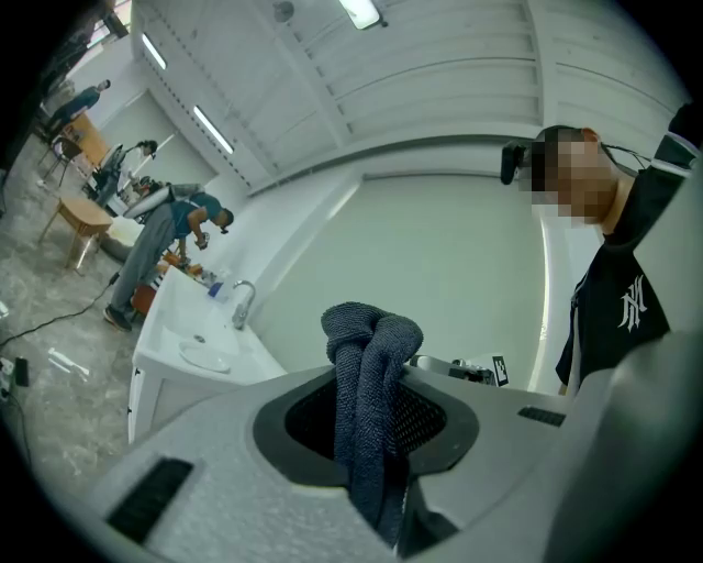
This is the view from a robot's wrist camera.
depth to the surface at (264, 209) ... 232 centimeters
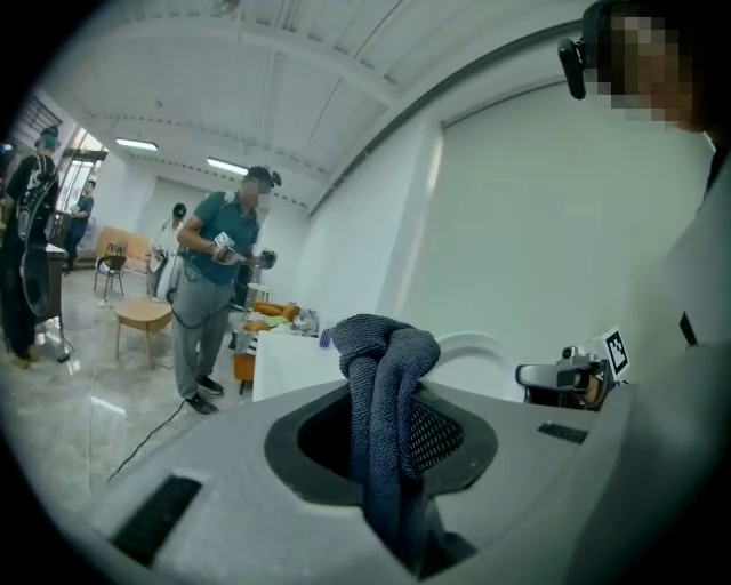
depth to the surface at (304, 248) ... 366 centimeters
